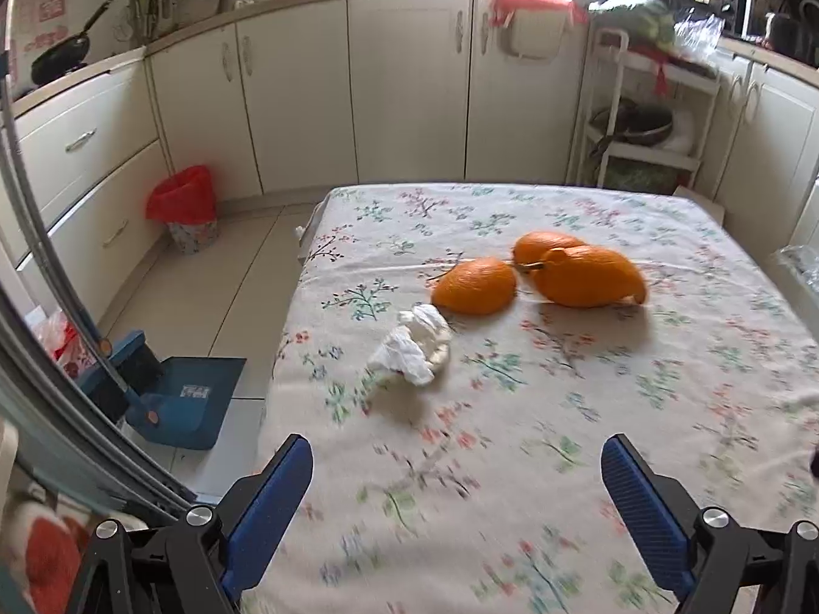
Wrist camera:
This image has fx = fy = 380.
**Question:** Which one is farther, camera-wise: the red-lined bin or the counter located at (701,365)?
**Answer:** the red-lined bin

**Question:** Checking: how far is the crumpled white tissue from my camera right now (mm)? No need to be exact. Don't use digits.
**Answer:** two hundred twenty millimetres

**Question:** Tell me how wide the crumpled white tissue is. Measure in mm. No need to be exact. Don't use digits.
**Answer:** thirty-eight millimetres

